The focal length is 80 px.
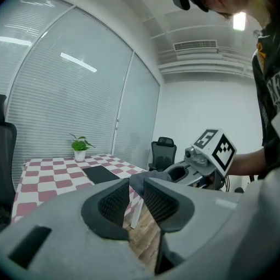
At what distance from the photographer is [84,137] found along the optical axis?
64.5 centimetres

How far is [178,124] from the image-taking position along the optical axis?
1739 mm

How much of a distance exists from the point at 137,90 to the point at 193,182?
1.431m

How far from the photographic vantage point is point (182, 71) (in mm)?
1523

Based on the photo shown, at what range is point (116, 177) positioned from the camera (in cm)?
47.7

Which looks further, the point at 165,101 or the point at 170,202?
the point at 165,101

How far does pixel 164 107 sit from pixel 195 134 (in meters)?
0.927

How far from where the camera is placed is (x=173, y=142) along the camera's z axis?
1.555 metres

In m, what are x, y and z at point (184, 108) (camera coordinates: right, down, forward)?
(1.019, -0.715, 1.693)

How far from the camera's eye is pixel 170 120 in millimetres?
1807

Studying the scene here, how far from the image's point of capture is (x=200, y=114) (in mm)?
1552

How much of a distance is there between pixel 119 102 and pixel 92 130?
485 millimetres

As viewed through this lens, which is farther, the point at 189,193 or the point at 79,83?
the point at 79,83

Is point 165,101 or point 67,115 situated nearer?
point 67,115

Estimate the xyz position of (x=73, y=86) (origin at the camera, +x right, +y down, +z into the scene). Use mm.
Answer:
(-583, -478, 532)

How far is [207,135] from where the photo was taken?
6.09 inches

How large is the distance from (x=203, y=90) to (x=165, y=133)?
143.1 centimetres
